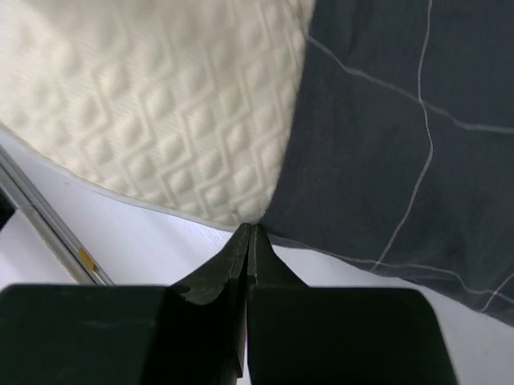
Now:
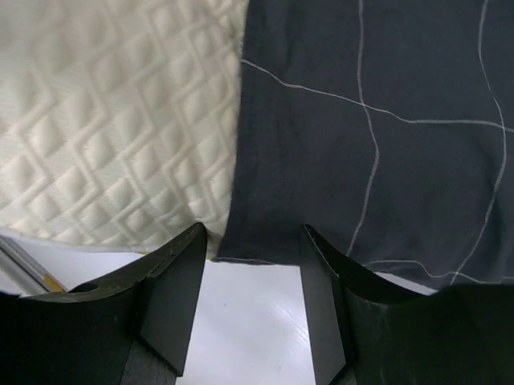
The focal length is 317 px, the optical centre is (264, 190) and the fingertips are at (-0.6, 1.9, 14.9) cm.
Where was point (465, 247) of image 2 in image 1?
[509, 265]
